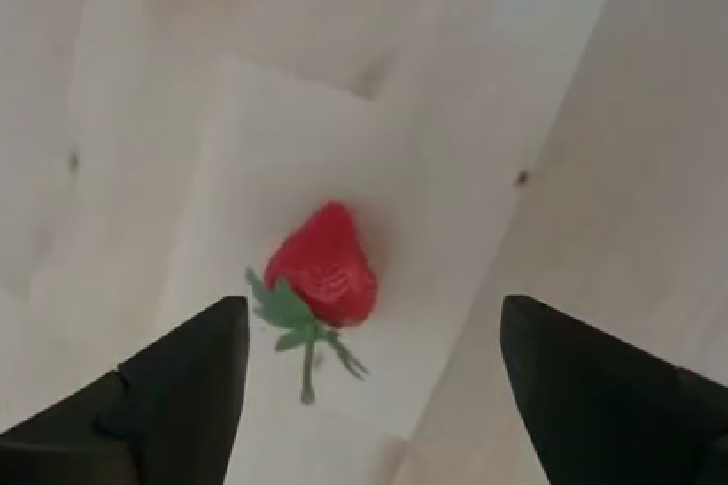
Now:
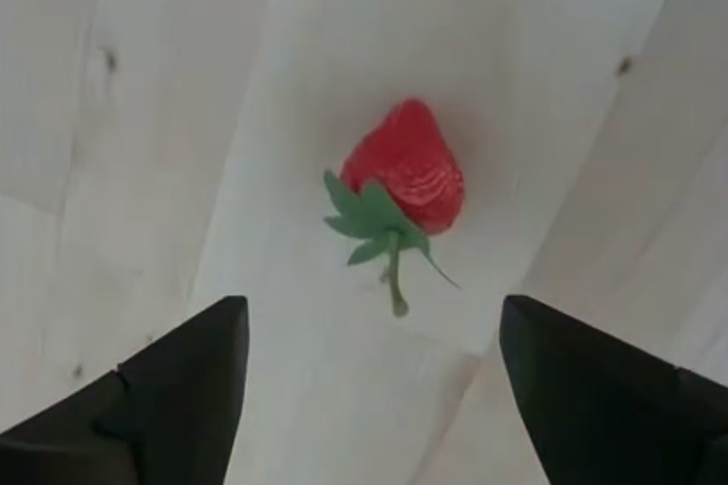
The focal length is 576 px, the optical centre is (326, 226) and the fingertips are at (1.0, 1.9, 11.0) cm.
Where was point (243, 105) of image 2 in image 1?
[185, 202]
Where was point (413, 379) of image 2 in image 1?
[344, 464]
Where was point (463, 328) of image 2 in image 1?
[386, 413]
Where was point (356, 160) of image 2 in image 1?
[277, 257]
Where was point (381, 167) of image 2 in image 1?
[293, 266]
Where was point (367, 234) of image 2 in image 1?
[289, 324]
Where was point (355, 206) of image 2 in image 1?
[271, 300]
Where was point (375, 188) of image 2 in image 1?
[284, 285]
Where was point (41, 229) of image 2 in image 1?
[7, 309]
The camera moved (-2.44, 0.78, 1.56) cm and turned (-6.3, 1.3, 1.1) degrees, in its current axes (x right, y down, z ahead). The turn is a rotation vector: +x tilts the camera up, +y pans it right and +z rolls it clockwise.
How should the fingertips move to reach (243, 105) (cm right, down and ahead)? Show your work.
Match in image 1: (185, 202)
Lens distortion: small
Without the rotation = (185, 202) rotated by (6.3, -1.3, -1.1) degrees = (168, 141)
Disparity in x = 168 - 243 = -75 px
Pixels from centre = 168 - 326 = -158 px
Depth = (focal length * move right - pixels from centre * move ahead) / disparity = (576 * (-2.44) - (-158) * 1.56) / (-75) = (-1405.44 - (-246.48)) / (-75) = -1158.96 / (-75) = 15.5 cm
Right of the camera = (x - centre x) * depth / focal length = (243 - 326) * 15.5 / 576 = -2.2 cm
Down from the camera = (y - centre y) * depth / focal length = (105 - 226) * 15.5 / 576 = -3.3 cm
Offset = (right, down, depth) - fingertips = (-2.2, -3.3, 15.5) - (1.0, 1.9, 11.0) = (-3.2, -5.2, 4.5) cm
Between the fingers? no
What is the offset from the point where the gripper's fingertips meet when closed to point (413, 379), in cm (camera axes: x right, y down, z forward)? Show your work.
Match in image 1: (344, 464)
Lens distortion: small
Without the rotation = (344, 464) rotated by (6.3, -1.3, -1.1) degrees = (334, 392)
Disparity in x = 334 - 413 = -79 px
Pixels from centre = 334 - 326 = 8 px
Depth = (focal length * move right - pixels from centre * move ahead) / disparity = (576 * (-2.44) - 8 * 1.56) / (-79) = (-1405.44 - 12.48) / (-79) = -1417.92 / (-79) = 17.9 cm
Right of the camera = (x - centre x) * depth / focal length = (413 - 326) * 17.9 / 576 = 2.7 cm
Down from the camera = (y - centre y) * depth / focal length = (379 - 226) * 17.9 / 576 = 4.8 cm
Offset = (right, down, depth) - fingertips = (2.7, 4.8, 17.9) - (1.0, 1.9, 11.0) = (1.7, 2.9, 6.9) cm
Between the fingers? no
